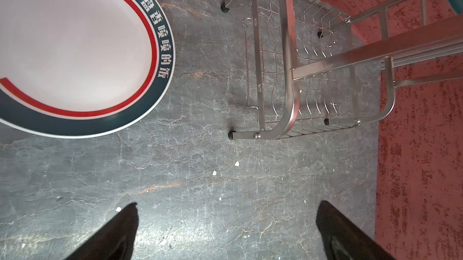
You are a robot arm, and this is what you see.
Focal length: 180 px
- the flat plate at 67,44 approach depth from the jaw tips: 14.5 centimeters
- end effector lateral offset to the flat plate at 67,44: 17.6 centimeters left
- in-hand camera vertical offset from the gripper axis to the flat plate at 67,44: 5.8 centimeters up
